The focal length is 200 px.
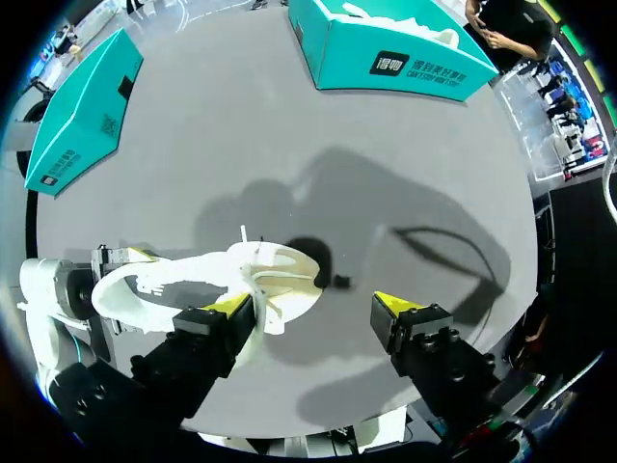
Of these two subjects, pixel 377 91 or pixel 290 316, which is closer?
pixel 290 316

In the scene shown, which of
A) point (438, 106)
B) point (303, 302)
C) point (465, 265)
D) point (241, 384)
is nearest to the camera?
point (303, 302)

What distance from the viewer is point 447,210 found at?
291 mm

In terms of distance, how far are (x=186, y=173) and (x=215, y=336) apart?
0.266 meters

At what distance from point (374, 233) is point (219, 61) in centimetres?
42.4

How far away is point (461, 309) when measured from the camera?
0.917 ft

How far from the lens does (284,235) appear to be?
261 mm

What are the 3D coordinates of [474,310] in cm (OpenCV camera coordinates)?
(32.2, 17.5, 28.3)

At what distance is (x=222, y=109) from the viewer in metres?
0.267

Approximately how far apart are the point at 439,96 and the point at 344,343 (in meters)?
0.499

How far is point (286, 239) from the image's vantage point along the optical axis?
261 mm

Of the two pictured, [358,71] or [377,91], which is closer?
[358,71]

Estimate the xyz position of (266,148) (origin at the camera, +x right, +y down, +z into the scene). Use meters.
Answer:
(-0.065, -0.104, 0.269)

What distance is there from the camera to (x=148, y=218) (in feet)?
0.791

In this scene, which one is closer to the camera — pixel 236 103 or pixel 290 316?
pixel 290 316

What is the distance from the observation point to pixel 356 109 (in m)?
0.289

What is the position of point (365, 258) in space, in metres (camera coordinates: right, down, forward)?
(0.072, 0.050, 0.269)

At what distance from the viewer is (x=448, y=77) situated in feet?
0.797

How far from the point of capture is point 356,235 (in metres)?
0.271

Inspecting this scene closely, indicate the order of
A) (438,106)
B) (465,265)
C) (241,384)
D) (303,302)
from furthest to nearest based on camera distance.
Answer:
(438,106) > (465,265) > (241,384) > (303,302)

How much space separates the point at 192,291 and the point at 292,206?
0.173 m

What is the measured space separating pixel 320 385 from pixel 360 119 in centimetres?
42.4

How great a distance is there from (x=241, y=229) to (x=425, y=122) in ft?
1.186
